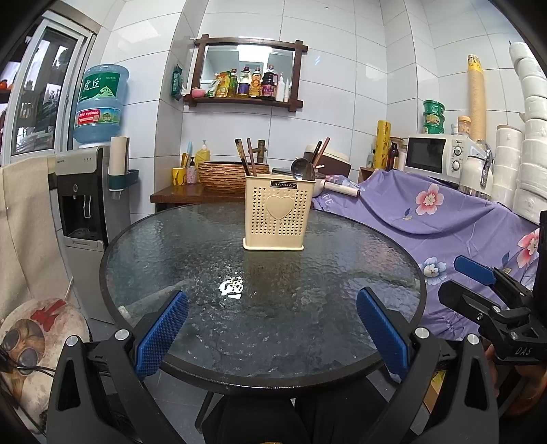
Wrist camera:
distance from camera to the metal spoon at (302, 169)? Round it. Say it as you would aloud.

Eighteen inches

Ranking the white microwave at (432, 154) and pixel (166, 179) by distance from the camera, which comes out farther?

Pixel (166, 179)

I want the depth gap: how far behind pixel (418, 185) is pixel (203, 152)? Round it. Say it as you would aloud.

Fourteen inches

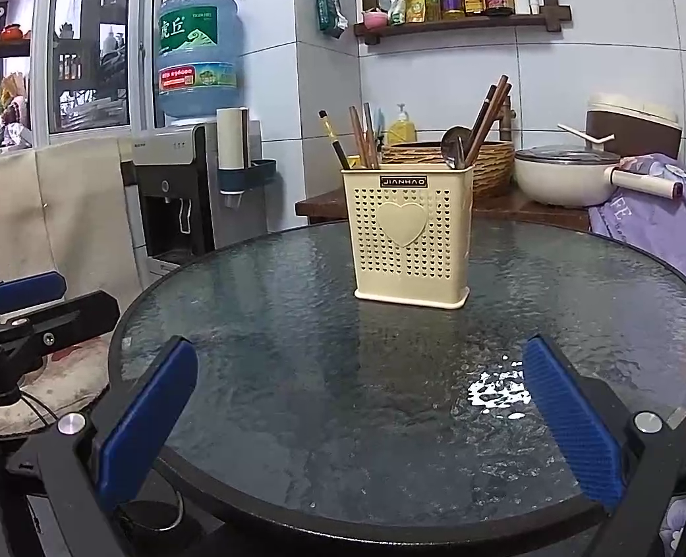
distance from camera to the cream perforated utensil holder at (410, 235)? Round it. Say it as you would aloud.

Seventeen inches

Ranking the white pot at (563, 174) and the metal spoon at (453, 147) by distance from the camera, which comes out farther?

The white pot

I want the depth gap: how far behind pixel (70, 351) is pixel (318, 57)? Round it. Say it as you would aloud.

Twenty-three inches

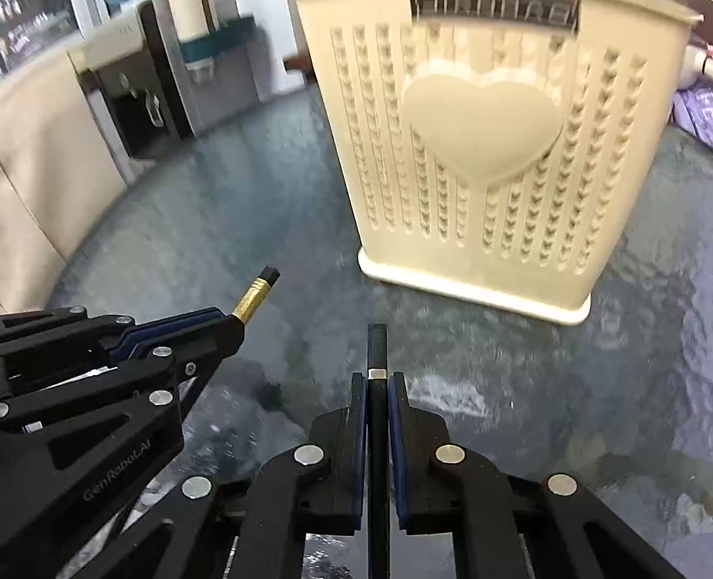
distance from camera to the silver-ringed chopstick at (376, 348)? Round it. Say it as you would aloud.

Five inches

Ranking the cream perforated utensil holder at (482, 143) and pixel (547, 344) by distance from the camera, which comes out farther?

Pixel (547, 344)

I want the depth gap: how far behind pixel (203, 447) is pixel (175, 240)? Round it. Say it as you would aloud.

Five inches

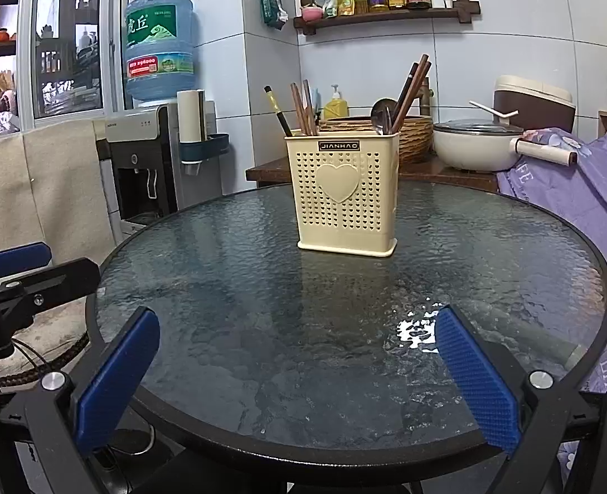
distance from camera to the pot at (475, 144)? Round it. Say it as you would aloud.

Thirty-one inches

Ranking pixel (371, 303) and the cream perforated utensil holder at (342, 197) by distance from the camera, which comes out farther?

The cream perforated utensil holder at (342, 197)

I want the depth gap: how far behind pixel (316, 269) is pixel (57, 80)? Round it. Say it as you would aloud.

Nineteen inches

